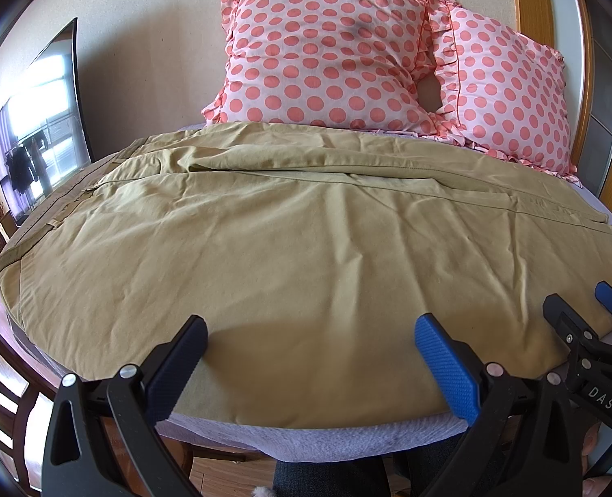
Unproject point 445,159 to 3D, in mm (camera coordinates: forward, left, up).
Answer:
(295, -194, 126)

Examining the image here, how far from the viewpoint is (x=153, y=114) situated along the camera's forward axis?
1.874 feet

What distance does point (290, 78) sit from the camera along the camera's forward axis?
36.3 cm

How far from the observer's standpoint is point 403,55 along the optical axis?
37.6 centimetres

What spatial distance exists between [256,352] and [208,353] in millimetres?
23

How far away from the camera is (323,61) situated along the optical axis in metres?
0.357

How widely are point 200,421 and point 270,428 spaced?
3.0 cm

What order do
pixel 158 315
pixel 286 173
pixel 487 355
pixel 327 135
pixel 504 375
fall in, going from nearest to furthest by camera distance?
pixel 504 375 < pixel 487 355 < pixel 158 315 < pixel 286 173 < pixel 327 135

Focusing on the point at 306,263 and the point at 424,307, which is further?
the point at 306,263

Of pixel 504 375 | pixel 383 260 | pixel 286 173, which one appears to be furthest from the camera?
pixel 286 173

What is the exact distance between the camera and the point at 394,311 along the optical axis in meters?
0.115

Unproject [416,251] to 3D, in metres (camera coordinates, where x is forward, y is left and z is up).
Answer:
(0.149, -0.071, -0.002)

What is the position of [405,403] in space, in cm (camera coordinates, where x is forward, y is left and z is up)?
(8.0, -3.9, -6.2)

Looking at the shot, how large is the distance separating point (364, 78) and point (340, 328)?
0.443 m

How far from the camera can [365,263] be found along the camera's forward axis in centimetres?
14.2

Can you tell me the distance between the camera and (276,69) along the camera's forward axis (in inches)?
14.21

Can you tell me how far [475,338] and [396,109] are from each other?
41.2 cm

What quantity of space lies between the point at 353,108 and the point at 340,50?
0.140 meters

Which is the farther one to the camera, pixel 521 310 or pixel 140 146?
pixel 140 146

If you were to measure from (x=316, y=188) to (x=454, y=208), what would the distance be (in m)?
0.125

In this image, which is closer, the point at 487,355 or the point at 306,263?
the point at 487,355

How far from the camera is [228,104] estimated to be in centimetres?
38.7

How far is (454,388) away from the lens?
65 millimetres
